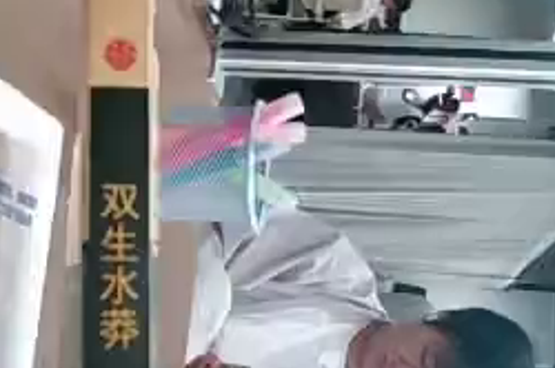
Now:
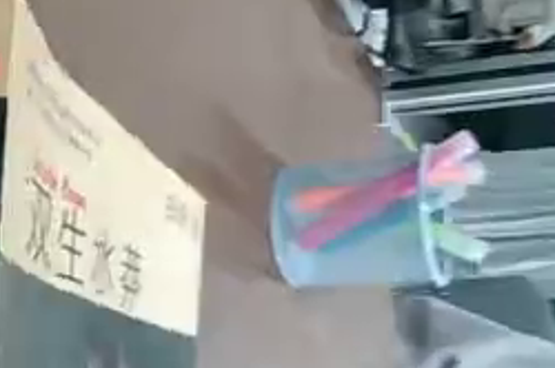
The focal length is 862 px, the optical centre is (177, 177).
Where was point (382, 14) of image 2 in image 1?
out of view
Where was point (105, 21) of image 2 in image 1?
out of view
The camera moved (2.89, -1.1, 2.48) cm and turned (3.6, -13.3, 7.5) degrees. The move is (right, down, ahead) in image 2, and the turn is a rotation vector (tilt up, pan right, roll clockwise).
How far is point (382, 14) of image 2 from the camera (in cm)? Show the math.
In image 1: out of view, so can't triangulate
Estimated depth ≈ 82.2 cm
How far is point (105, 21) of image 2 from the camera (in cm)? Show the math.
In image 1: out of view, so can't triangulate
Estimated depth ≈ 38.0 cm
